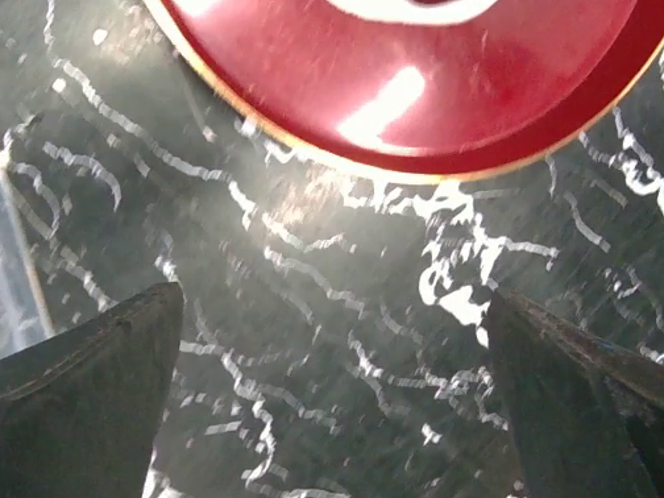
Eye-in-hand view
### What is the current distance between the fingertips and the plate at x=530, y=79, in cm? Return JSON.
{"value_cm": 21}

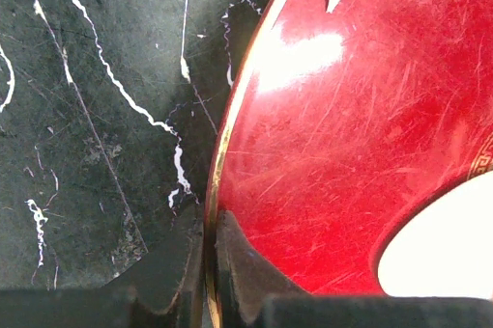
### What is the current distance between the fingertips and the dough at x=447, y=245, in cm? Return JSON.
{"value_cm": 11}

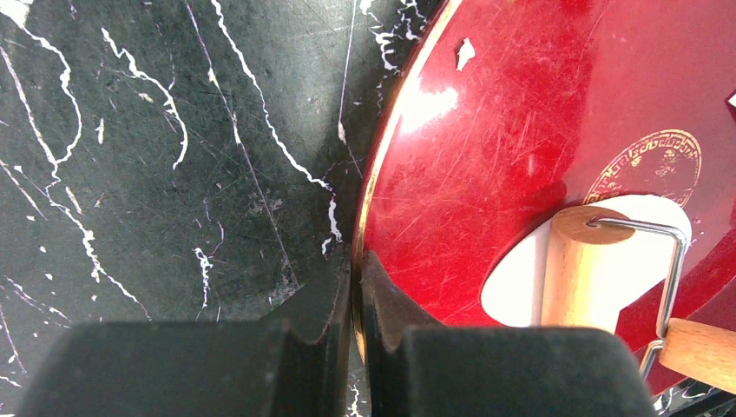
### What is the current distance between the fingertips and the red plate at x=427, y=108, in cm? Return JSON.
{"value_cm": 6}

